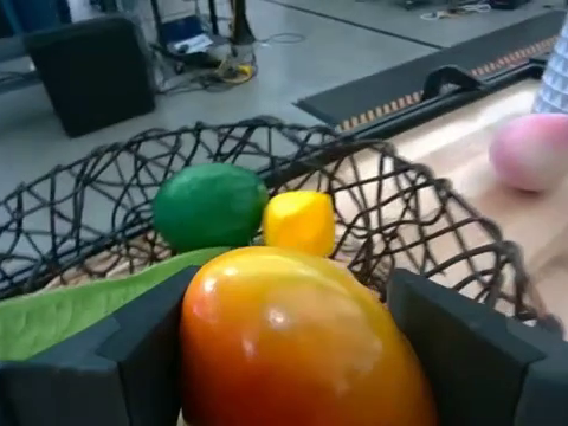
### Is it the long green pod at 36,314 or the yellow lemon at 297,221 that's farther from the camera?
The yellow lemon is the more distant one.

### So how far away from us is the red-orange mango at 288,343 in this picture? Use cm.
7.3 cm, roughly.

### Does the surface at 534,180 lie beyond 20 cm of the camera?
Yes

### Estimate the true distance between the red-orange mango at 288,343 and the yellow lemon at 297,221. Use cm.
Somewhere around 17.4 cm.

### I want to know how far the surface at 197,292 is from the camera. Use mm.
Depth: 84 mm.

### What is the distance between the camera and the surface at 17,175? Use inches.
The surface at 17,175 sits about 74.5 in away.

